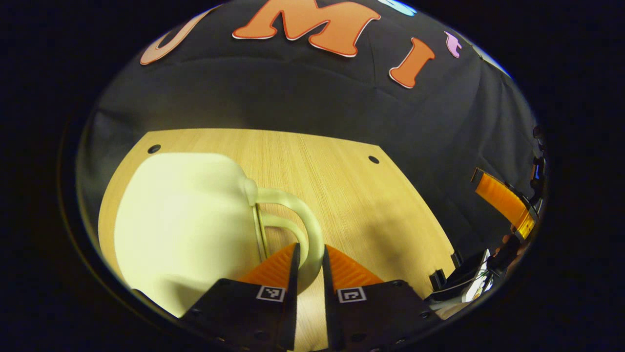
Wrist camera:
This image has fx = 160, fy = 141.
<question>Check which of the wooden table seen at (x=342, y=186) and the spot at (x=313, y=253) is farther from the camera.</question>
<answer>the wooden table seen at (x=342, y=186)</answer>
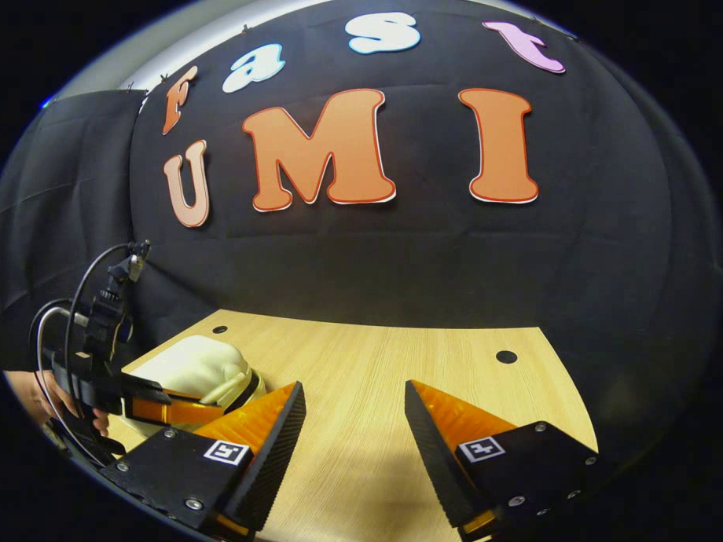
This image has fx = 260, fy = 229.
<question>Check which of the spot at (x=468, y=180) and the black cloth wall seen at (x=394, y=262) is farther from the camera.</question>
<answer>the black cloth wall seen at (x=394, y=262)</answer>
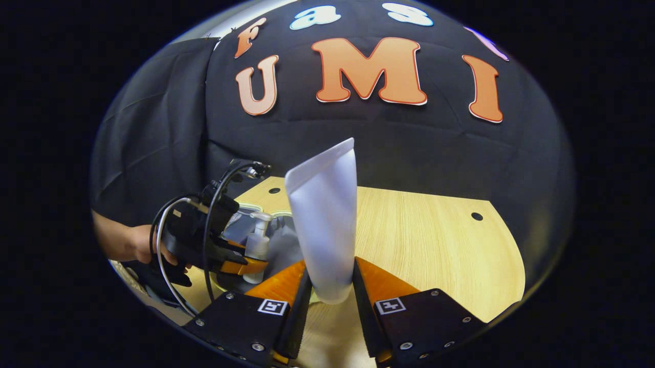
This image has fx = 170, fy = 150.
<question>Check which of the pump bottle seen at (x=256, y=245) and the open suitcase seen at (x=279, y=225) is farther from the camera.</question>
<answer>the open suitcase</answer>
